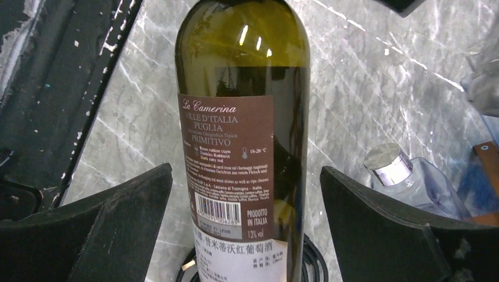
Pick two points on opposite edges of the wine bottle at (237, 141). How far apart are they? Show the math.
True span ≈ 6.8 cm
Opposite edges: (183, 141), (306, 141)
Span in pixels = 306 - 183 = 123 px
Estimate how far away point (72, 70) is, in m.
0.216
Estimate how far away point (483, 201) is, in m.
0.360
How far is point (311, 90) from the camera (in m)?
0.276
